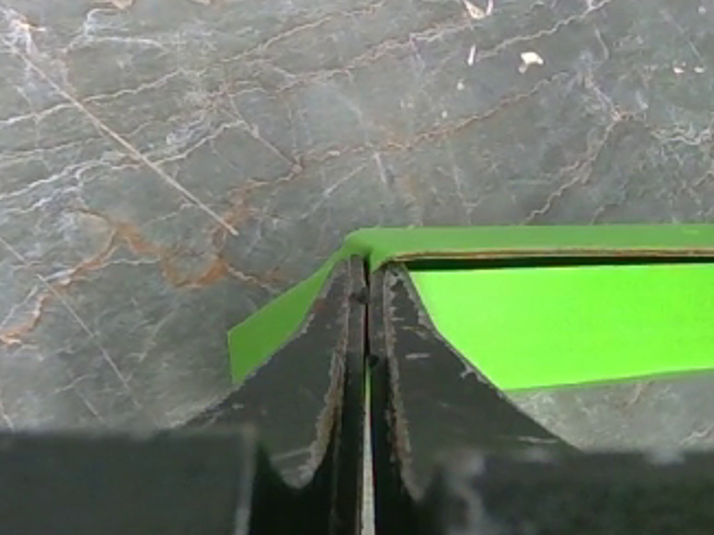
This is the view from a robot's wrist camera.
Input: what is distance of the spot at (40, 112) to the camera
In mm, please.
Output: around 224 millimeters
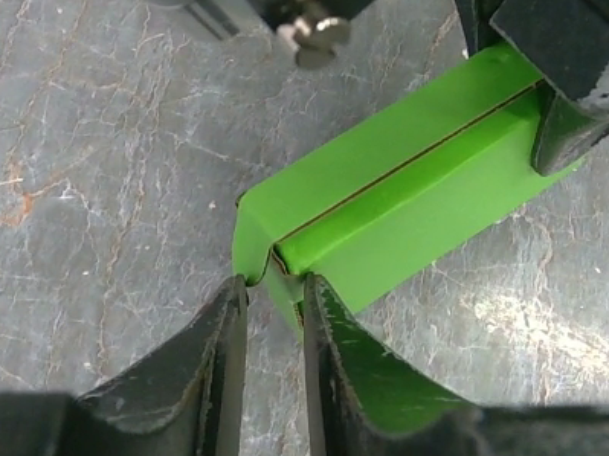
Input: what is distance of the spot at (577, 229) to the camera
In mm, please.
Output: around 250 millimeters
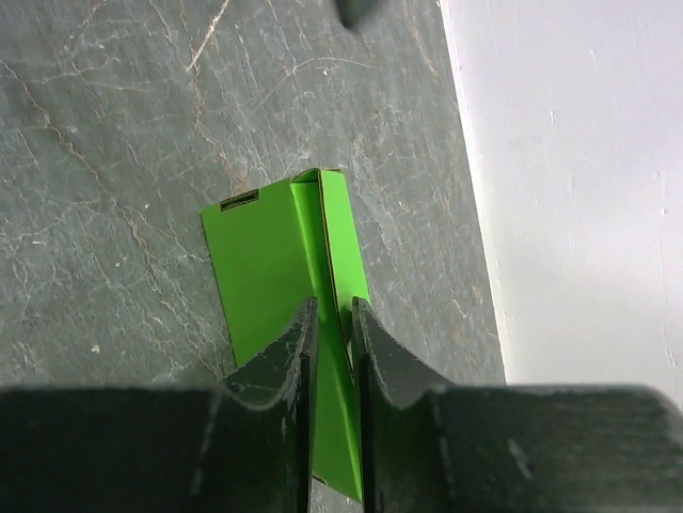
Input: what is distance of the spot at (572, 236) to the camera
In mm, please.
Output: around 514 millimeters
